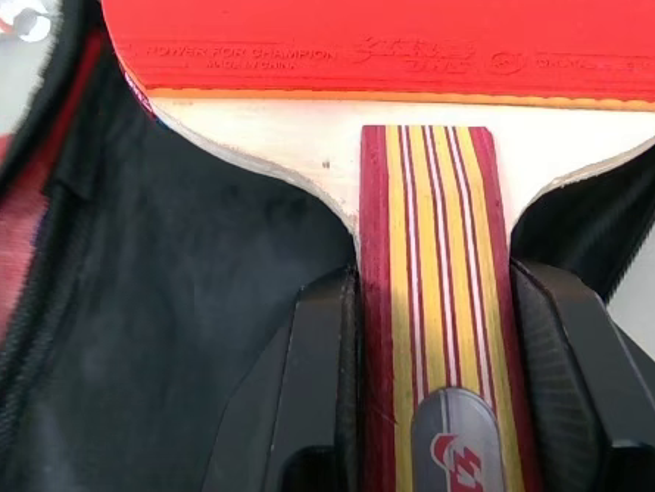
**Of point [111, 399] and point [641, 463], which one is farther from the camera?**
point [111, 399]

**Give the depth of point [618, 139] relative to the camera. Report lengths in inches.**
4.3

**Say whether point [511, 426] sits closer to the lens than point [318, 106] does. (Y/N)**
Y

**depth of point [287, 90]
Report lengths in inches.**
4.5

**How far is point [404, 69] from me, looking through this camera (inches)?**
4.5

